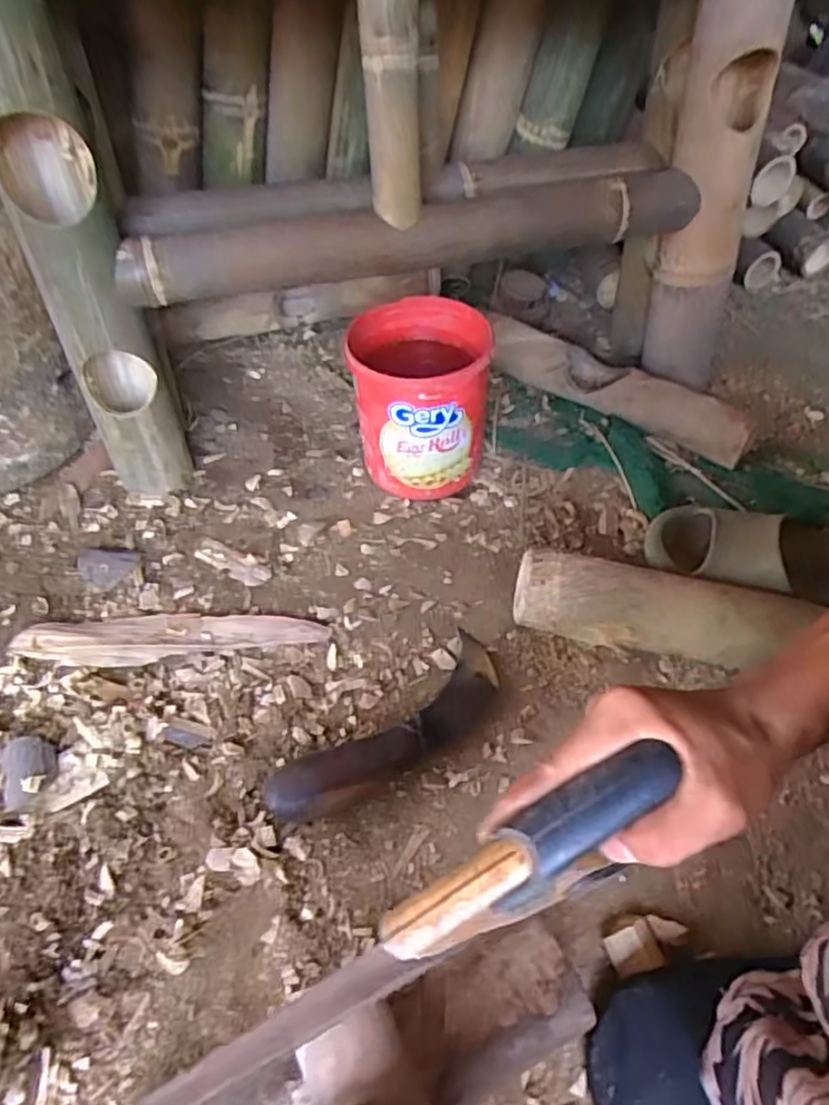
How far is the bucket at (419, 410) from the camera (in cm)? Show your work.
Opposite edges: (419, 296), (419, 501)
Real span across the line of sight ≈ 21.4 cm
Apparent span = 501 − 296 = 205 px
Focal length ≈ 670 px
Distance = focal length × real span ÷ apparent span = 670 × 21.4 ÷ 205 = 69.9 cm
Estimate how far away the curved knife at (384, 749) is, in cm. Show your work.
Opposite edges: (278, 820), (492, 659)
Real span across the line of sight ≈ 21.3 cm
Apparent span = √((492 − 278)² + (820 − 659)²) = 268 px
Distance = focal length × real span ÷ apparent span = 670 × 21.3 ÷ 268 = 53.2 cm
